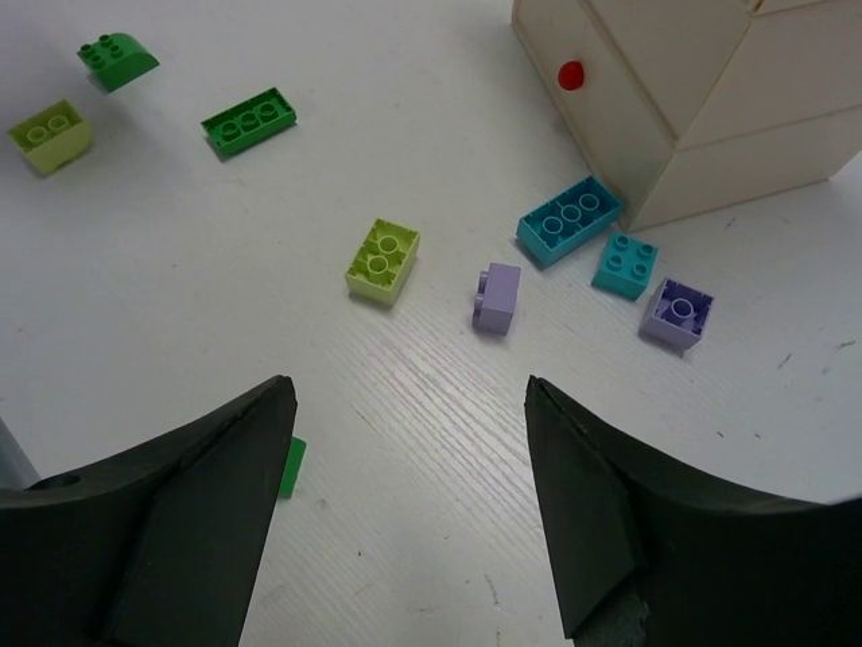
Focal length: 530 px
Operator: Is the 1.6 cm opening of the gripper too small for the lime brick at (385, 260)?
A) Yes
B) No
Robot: A)
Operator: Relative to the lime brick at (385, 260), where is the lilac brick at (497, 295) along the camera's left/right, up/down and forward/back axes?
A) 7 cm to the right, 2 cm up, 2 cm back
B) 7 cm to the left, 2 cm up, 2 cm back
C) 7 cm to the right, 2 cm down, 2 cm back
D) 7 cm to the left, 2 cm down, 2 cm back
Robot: C)
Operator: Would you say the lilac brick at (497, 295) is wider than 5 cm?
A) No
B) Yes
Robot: A)
